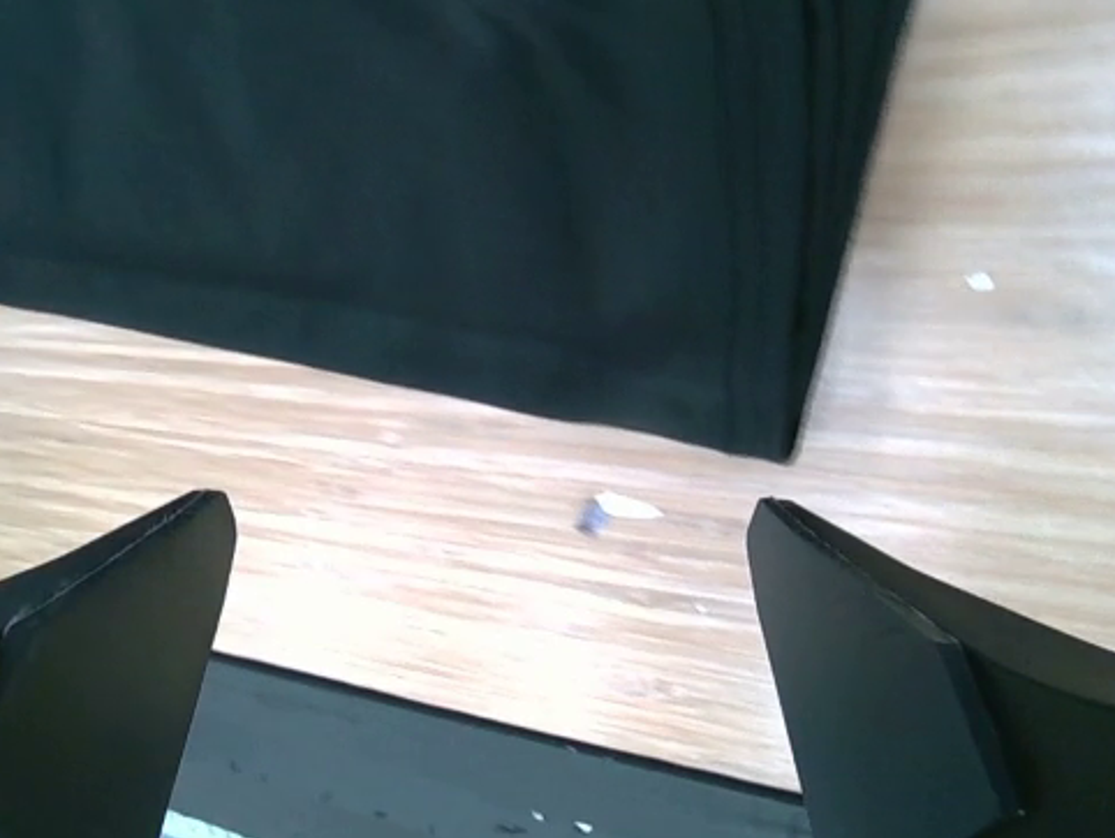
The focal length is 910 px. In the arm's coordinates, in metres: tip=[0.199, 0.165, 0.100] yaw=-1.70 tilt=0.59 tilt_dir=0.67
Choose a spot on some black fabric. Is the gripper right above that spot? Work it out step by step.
Black fabric: at (500, 126)
Going straight down, the gripper lands at: (644, 328)
Error right in the image ~ -0.038 m
Error up in the image ~ 0.044 m
Image right, in the arm's axes = (cos(yaw), sin(yaw)) = (cos(-1.70), sin(-1.70)) = (-0.129, -0.992)
Image up, in the arm's axes = (-sin(yaw), cos(yaw)) = (0.992, -0.129)
Move = error right * image right + error up * image up = -0.038 * (-0.129, -0.992) + 0.044 * (0.992, -0.129) = (0.049, 0.032) m
New position = tip + move = (0.199, 0.165) + (0.049, 0.032) = (0.248, 0.197) m
Length of the move = sqrt(0.049**2 + 0.032**2) = 0.059 m
Lined up (within 0.02 m)? 0.059 >= 0.02, so no
